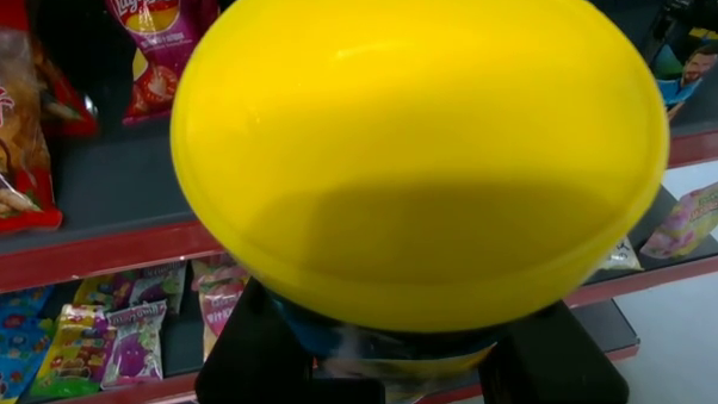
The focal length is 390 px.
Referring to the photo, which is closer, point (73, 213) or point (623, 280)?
point (73, 213)

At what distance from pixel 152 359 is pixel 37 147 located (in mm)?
431

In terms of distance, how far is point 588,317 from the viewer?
3.788 ft

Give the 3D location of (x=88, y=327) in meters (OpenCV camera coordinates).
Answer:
(-0.511, 0.237, 0.720)

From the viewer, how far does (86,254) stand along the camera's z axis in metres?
0.373

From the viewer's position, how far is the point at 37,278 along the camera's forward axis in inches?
14.84

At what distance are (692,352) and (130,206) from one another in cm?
154.9

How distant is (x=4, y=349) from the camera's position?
70.8 centimetres

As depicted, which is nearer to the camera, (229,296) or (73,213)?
(73,213)

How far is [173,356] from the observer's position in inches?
27.37

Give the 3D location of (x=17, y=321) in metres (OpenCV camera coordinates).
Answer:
(-0.666, 0.233, 0.743)

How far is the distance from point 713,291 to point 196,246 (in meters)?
1.649

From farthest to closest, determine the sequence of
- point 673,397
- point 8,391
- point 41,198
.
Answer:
point 673,397 → point 8,391 → point 41,198

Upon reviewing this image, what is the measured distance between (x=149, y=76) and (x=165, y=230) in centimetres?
20.2

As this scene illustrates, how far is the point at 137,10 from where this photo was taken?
42.9 cm

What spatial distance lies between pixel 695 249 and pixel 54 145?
1165mm

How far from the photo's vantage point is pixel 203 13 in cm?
48.1

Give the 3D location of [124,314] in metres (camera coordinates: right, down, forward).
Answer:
(-0.441, 0.212, 0.718)

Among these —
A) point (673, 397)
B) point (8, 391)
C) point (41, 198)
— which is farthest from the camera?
point (673, 397)

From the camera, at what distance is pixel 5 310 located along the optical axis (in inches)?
29.49

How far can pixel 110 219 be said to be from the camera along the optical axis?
1.254ft

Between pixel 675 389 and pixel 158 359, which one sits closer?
pixel 158 359

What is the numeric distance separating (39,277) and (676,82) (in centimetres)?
67.5
